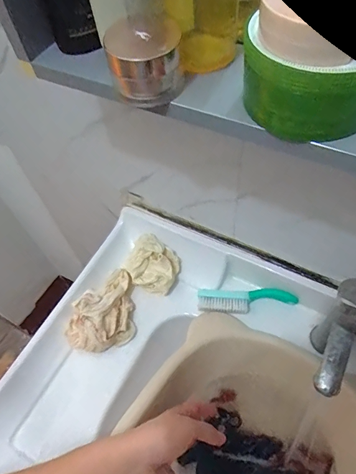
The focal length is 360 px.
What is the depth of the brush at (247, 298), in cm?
58.9
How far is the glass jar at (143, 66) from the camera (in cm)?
29.3
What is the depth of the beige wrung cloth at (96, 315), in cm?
58.1
